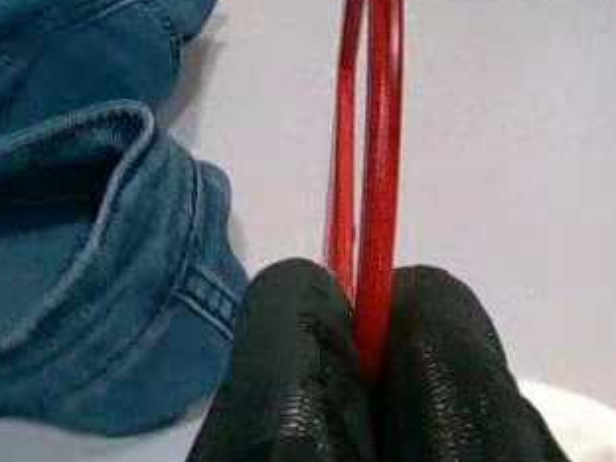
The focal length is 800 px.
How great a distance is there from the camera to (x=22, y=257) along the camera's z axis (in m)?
0.251

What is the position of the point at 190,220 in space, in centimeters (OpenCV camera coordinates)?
(-3.3, -0.3, 22.1)

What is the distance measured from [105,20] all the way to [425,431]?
31.0cm

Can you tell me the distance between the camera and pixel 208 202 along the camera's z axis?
0.233 metres

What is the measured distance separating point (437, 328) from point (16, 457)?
183 millimetres

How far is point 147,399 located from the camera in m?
0.224

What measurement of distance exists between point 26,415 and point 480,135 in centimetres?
23.5

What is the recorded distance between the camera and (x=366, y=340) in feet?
0.262

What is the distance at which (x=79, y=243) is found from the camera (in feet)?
0.828

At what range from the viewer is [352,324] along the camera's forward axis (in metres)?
0.081

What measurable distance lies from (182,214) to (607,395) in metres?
0.138

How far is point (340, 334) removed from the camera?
7.5 cm

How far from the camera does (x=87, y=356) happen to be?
0.207 meters

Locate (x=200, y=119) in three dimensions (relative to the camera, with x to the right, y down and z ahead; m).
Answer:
(-0.051, -0.052, 0.377)

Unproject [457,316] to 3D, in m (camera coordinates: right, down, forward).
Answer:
(0.014, 0.008, 0.078)

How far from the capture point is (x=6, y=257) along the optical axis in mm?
250

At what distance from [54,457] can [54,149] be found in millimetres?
87
